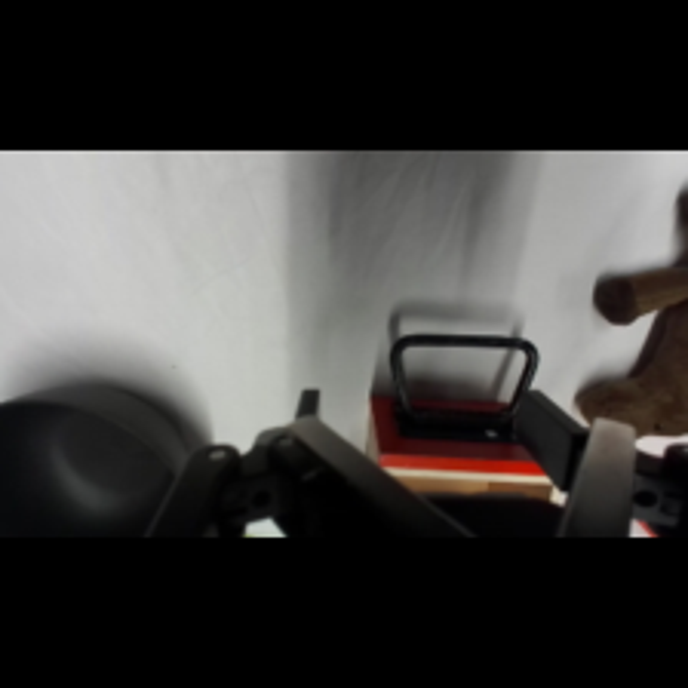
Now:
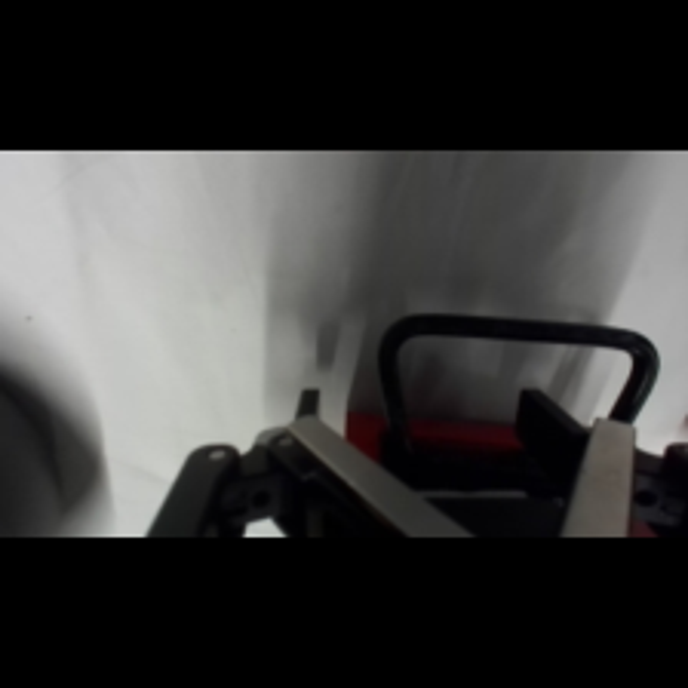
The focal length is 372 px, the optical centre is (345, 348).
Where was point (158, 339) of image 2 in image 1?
[250, 376]
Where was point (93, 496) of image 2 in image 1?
hidden
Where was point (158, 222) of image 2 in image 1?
[253, 312]
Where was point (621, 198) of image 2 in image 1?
[506, 285]
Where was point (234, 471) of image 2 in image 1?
on the gripper
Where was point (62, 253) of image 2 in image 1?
[198, 332]
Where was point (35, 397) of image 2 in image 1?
[174, 415]
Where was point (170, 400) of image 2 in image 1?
[256, 411]
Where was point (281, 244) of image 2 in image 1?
[322, 319]
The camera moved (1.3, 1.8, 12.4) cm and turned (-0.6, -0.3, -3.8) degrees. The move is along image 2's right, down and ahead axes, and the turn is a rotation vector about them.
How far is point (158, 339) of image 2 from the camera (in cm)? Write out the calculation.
Match in image 1: (250, 376)
Lens distortion: small
Corrected for the turn = (250, 376) rotated by (0.6, 0.3, 3.8) degrees = (251, 366)
Disparity in x = 251 - 158 = 93 px
Pixels from centre = 251 - 345 = -94 px
Depth = (focal length * move right - pixels from centre * move ahead) / disparity = (372 * 1.3 - (-94) * 12.4) / 93 = (483.6 - (-1165.6)) / 93 = 1649.2 / 93 = 17.7 cm
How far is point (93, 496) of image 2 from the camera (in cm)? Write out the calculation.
Match in image 1: hidden, so can't triangulate
Depth by eye: about 21.4 cm
